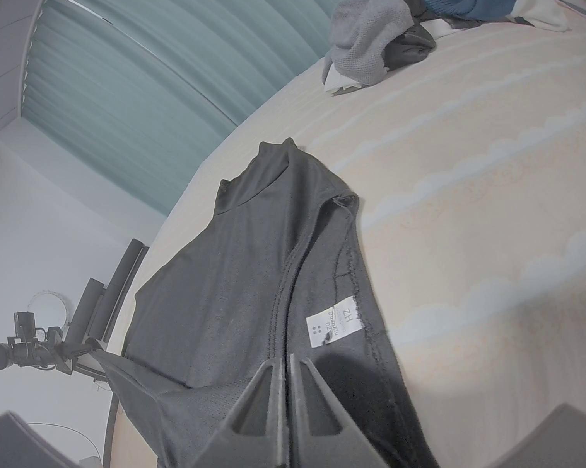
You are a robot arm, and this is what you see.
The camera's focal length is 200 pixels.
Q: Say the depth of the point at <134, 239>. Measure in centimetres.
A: 192.6
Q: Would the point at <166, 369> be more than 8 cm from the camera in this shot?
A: yep
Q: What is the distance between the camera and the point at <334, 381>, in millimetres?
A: 82
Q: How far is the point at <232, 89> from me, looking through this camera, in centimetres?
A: 123.1
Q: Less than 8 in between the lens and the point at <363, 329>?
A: yep
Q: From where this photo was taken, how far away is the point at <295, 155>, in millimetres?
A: 215
